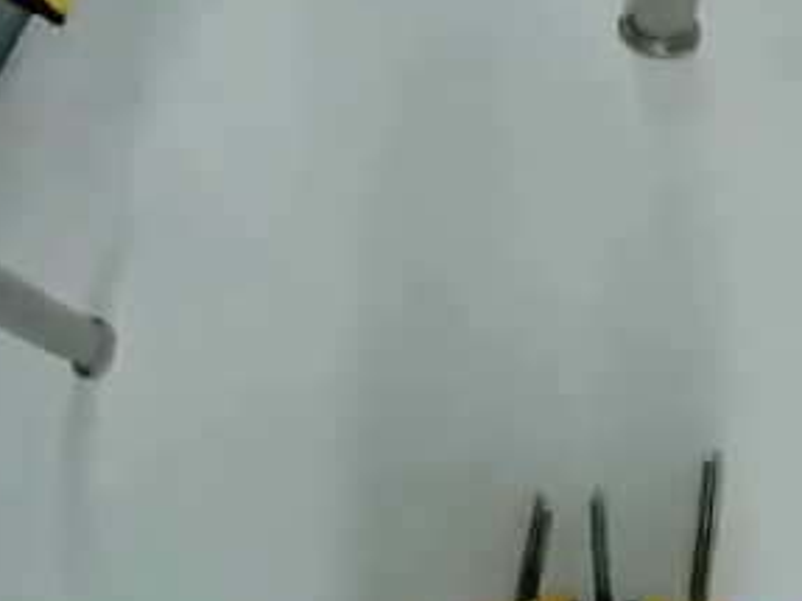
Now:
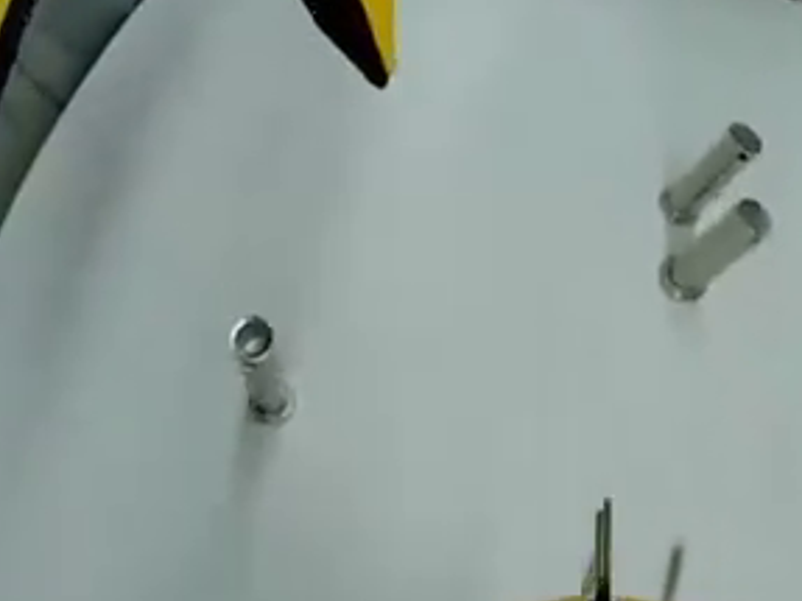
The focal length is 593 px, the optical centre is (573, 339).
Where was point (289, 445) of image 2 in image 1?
[111, 398]
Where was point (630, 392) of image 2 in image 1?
[585, 200]
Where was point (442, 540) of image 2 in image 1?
[288, 495]
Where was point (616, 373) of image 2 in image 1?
[556, 176]
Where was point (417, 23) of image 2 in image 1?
out of view
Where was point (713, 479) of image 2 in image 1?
[773, 318]
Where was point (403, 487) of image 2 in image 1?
[233, 423]
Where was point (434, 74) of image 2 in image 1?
out of view
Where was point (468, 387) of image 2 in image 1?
[314, 257]
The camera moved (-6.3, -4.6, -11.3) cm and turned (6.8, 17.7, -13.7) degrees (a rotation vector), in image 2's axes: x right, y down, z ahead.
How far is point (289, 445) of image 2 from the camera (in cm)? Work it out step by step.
In image 1: (111, 398)
Lens distortion: too large to triangulate
Estimated depth ~ 19.8 cm
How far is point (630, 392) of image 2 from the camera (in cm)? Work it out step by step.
In image 1: (585, 200)
Lens distortion: small
With the camera's turn undone = (585, 200) rotated by (-6.8, -17.7, 13.7) degrees = (426, 254)
Shift in x = 426 - 630 = -204 px
Pixels from centre = 426 - 573 = -147 px
Depth = (focal length * move right - pixels from centre * move ahead) / shift = (593 * (-6.3) - (-147) * (-11.3)) / (-204) = (-3735.9 - 1661.1) / (-204) = -5397 / (-204) = 26.5 cm
